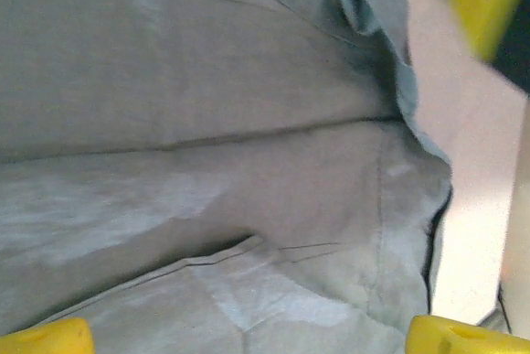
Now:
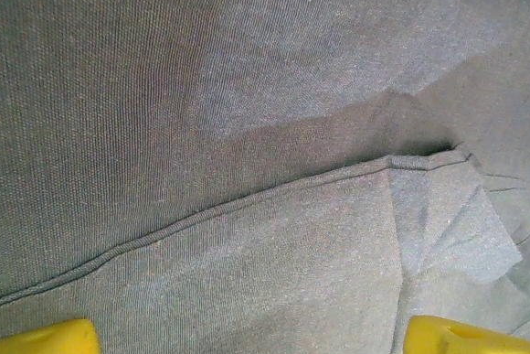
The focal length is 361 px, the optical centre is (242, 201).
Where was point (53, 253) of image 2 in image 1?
out of view
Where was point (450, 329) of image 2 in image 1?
on the gripper
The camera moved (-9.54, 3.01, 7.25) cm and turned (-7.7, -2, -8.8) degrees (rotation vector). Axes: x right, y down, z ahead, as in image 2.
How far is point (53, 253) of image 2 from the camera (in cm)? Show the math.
Same point in image 1: out of view, so can't triangulate
Depth ≈ 7.9 cm
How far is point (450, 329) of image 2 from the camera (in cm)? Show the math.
Same point in image 1: it moves with the camera, so can't triangulate
Depth ≈ 8.1 cm
